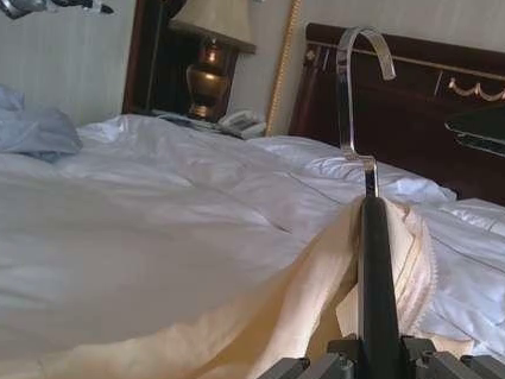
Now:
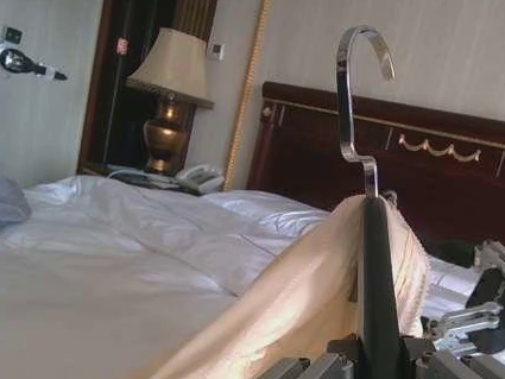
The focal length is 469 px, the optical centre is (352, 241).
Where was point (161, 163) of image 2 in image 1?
[203, 109]
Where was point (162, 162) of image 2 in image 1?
[204, 107]
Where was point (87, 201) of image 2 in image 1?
[134, 139]
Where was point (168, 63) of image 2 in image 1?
[210, 4]
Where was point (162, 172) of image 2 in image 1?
[204, 118]
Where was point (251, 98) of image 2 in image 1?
[294, 42]
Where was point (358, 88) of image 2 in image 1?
[405, 29]
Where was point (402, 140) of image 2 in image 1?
[452, 84]
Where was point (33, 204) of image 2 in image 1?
[83, 140]
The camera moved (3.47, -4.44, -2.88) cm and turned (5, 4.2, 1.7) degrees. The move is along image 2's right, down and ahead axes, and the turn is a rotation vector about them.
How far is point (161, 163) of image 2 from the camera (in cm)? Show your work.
Same point in image 1: (203, 109)
Lens distortion: small
Corrected for the turn = (203, 109) rotated by (-5, -4.2, -1.7) degrees = (164, 154)
Disparity in y = 154 - 163 = -9 px, too small to triangulate
Estimated depth ≈ 247.3 cm
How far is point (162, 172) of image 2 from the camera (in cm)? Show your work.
Same point in image 1: (204, 118)
Lens distortion: small
Corrected for the turn = (204, 118) rotated by (-5, -4.2, -1.7) degrees = (165, 163)
Disparity in y = 163 - 172 = -9 px, too small to triangulate
Estimated depth ≈ 245.8 cm
